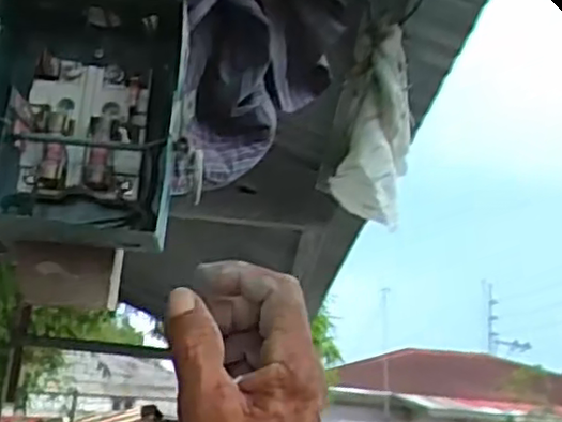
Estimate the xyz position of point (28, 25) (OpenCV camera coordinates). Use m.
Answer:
(-0.193, -0.142, 0.573)

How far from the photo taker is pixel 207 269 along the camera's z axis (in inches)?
15.34

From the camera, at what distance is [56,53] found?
22.83 inches

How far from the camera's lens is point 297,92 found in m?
0.741

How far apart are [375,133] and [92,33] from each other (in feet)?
1.869

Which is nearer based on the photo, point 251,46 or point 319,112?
point 251,46

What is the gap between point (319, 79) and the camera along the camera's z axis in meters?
0.758

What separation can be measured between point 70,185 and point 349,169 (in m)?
0.590

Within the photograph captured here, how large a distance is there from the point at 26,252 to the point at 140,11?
0.205m

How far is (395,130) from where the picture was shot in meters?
1.105

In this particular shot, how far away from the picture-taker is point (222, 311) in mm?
402

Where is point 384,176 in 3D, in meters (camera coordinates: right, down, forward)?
(0.147, -0.049, 1.053)

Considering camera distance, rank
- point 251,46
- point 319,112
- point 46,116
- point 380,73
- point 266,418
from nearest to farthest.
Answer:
1. point 266,418
2. point 46,116
3. point 251,46
4. point 380,73
5. point 319,112

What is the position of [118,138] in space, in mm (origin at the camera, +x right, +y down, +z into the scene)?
(-118, -52, 541)

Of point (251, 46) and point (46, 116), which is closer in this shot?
point (46, 116)

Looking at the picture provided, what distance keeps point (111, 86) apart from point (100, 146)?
0.181 ft

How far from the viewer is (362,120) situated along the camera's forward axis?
1095 mm

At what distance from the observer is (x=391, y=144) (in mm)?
1115

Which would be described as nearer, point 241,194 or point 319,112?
point 319,112

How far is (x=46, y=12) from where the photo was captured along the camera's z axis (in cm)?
57.1

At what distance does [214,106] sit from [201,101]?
1.3 centimetres

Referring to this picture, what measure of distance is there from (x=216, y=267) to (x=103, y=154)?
0.184 metres

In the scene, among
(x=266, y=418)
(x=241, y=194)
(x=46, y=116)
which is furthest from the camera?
(x=241, y=194)
